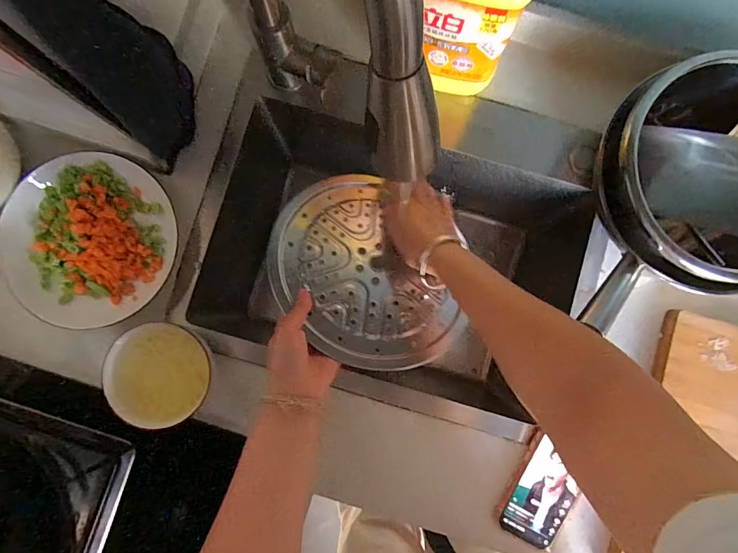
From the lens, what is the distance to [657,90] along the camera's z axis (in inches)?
15.94

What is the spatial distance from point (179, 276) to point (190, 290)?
0.022 m

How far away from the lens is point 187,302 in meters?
0.510

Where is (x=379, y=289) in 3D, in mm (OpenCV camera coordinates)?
(12, 15, 460)

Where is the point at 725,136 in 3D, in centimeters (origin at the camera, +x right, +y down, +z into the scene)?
(39.7, -15.5, 45.0)

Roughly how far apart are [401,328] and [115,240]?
1.181 feet

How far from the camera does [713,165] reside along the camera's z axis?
1.482 ft

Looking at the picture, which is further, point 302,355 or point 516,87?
point 516,87

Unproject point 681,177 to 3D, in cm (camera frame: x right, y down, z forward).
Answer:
(36.7, -11.6, 47.5)

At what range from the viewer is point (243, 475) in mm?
331

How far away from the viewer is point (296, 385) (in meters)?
0.385

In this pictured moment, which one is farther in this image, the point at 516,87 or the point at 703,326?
the point at 516,87

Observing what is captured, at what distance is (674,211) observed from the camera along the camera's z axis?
1.584ft

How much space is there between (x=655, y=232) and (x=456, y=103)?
352 mm

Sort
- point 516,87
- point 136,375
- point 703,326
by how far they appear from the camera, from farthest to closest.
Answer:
point 516,87 > point 703,326 > point 136,375

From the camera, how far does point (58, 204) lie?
491 mm

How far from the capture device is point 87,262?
47.9 centimetres

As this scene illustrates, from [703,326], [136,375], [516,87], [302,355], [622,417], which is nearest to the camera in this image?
[622,417]

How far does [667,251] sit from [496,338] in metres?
0.209

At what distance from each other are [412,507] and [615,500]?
0.965 feet

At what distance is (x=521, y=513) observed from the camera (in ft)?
1.555

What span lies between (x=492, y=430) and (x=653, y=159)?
38.8 centimetres

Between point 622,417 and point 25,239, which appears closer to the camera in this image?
point 622,417
